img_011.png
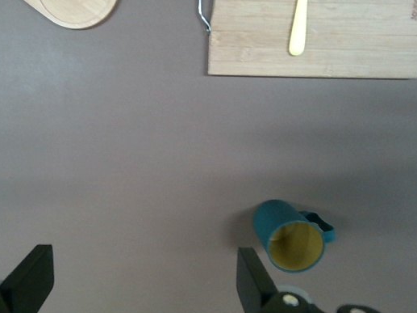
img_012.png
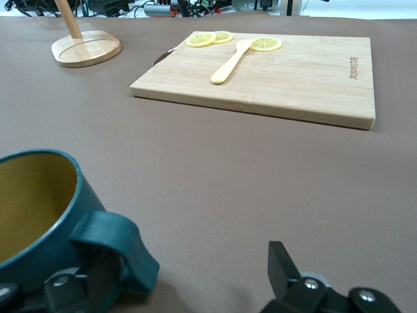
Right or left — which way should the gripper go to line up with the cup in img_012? left
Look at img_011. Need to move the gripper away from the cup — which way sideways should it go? left
